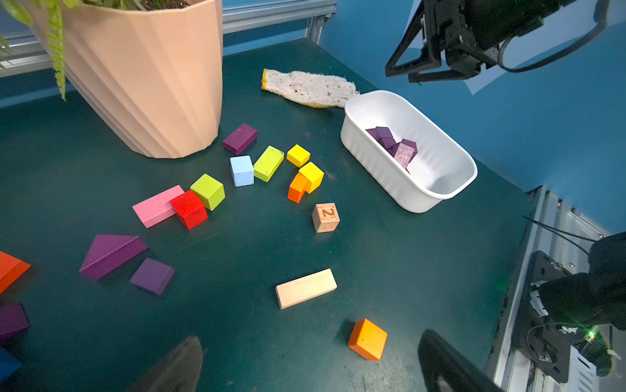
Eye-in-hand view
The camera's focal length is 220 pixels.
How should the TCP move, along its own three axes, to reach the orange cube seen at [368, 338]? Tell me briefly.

It needs 0.066 metres right, 0.135 metres down and 0.095 metres forward.

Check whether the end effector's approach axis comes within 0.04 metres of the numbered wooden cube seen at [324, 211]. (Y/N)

N.

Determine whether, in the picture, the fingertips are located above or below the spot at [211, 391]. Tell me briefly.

In the picture, the fingertips are above the spot at [211, 391].

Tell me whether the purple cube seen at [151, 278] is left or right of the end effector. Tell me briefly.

Hmm, left.

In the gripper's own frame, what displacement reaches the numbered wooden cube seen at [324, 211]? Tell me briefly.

Go 0.023 metres right, 0.051 metres down and 0.216 metres forward.

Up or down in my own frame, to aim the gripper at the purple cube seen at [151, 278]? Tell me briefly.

It's down.

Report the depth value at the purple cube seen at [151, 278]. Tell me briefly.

It's roughly 0.237 metres from the lens.

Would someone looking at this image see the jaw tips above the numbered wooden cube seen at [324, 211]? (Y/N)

N.

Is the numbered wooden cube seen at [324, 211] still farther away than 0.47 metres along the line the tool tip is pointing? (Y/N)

N.

